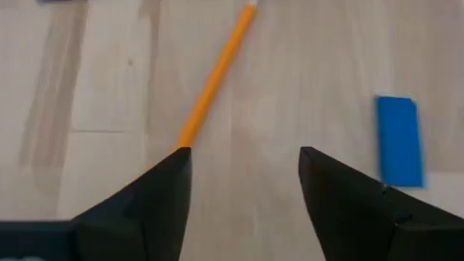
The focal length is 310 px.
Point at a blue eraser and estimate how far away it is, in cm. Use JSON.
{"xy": [398, 139], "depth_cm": 16.3}
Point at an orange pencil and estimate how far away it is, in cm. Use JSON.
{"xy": [214, 76], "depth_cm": 17.7}
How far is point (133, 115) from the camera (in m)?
0.18
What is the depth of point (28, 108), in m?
0.18
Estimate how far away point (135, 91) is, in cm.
18.0
